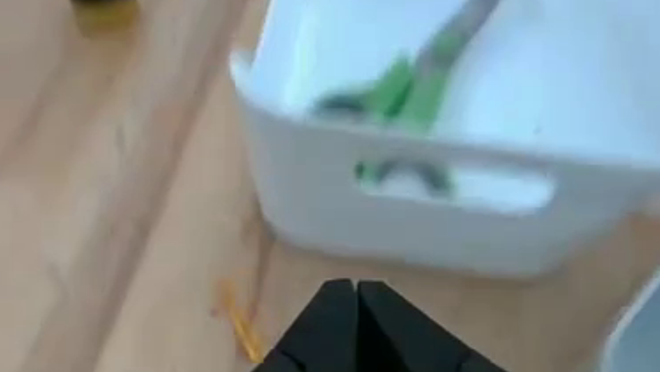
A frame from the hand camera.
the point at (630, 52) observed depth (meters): 0.22
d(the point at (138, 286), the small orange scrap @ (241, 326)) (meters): 0.04
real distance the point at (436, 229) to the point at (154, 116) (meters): 0.14
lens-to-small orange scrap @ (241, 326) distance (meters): 0.20
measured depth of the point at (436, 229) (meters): 0.19
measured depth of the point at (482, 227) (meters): 0.19
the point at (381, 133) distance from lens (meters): 0.15
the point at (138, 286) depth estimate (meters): 0.20
